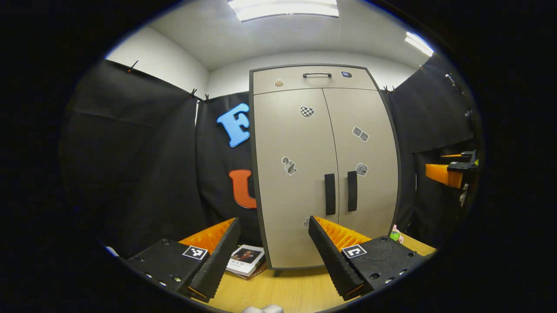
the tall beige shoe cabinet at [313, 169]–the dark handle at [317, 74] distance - 404 millimetres.
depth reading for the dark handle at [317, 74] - 426 millimetres.
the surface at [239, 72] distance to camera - 1544 millimetres.
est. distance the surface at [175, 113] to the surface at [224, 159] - 596 millimetres.
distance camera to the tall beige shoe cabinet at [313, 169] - 445 millimetres.
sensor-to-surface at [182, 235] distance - 692 millimetres.
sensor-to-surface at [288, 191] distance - 452 millimetres.
